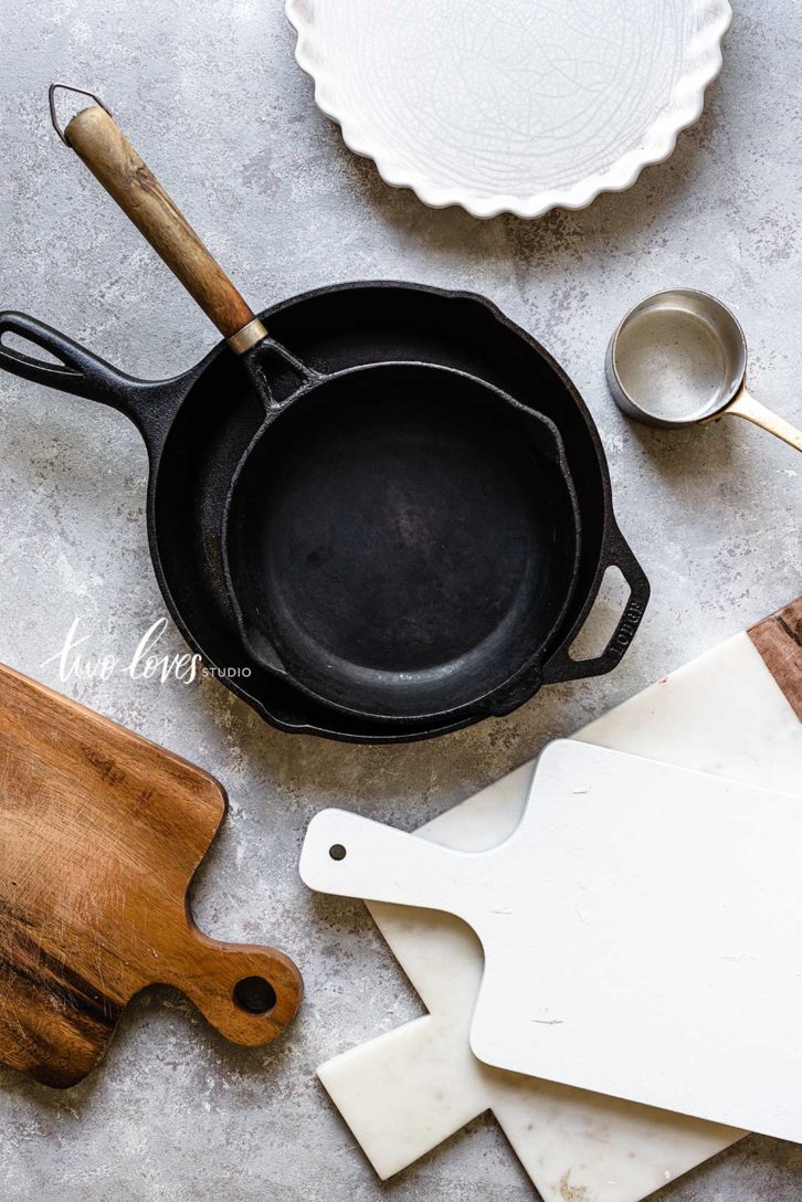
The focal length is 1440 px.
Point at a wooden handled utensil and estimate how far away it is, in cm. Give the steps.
Pixel: (390, 523)
Edges: (57, 85), (525, 696)
Apparent size = sqrt((525 - 57)**2 + (696 - 85)**2) = 770 px
Real size ~ 46.0 cm
Depth = focal length * real size / apparent size = 1440 * 46.0 / 770 = 86.0 cm
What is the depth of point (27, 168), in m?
0.878
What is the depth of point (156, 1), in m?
0.875
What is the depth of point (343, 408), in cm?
86.2
